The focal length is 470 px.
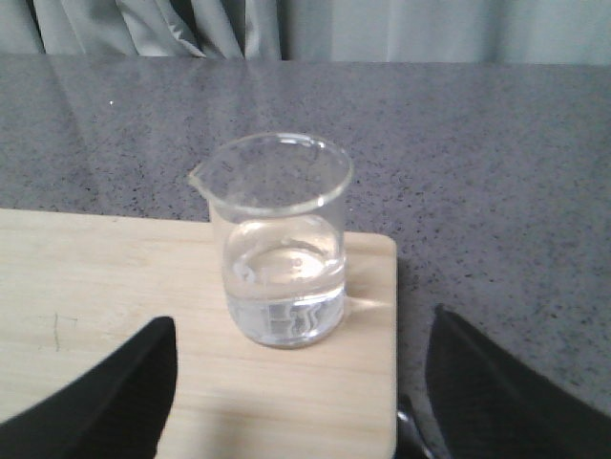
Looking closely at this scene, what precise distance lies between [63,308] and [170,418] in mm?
103

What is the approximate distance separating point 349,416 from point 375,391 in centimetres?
1.2

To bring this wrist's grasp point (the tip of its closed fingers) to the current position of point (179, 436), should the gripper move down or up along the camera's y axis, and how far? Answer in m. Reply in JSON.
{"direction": "down", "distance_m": 0.032}

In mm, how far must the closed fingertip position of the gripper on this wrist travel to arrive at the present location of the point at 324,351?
46

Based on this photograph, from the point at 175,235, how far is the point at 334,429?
121 mm

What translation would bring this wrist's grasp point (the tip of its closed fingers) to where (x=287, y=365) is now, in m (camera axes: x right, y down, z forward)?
(-0.008, 0.017, 0.040)

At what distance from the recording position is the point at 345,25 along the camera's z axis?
1.620 ft

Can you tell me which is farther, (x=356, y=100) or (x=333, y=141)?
(x=356, y=100)

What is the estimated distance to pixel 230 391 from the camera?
150 mm

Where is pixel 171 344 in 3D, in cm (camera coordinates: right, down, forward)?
(-3.0, 2.7, 10.2)

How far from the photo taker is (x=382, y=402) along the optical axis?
14.4 cm

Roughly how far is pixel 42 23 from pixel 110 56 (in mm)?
90

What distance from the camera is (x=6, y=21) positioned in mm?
538

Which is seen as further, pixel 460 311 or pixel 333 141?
pixel 333 141

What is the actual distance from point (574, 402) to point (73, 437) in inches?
2.99

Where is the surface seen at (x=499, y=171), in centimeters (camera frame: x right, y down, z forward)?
(11.9, -2.9, 29.3)

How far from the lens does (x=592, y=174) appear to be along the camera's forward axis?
11.29 inches

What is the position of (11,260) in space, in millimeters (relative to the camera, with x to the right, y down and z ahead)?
(-131, 18, 209)

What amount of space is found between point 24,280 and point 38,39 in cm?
46.9

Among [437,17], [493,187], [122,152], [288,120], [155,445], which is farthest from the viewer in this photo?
[437,17]

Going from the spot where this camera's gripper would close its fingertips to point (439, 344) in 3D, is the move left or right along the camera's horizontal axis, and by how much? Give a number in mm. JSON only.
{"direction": "right", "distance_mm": 29}

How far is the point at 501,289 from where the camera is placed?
8.22 inches

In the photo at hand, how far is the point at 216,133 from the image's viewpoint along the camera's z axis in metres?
0.357

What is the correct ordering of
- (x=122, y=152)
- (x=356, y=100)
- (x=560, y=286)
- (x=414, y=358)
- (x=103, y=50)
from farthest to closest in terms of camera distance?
(x=103, y=50), (x=356, y=100), (x=122, y=152), (x=560, y=286), (x=414, y=358)

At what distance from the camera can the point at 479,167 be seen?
0.298 meters

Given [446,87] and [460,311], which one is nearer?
[460,311]

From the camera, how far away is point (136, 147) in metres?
0.339
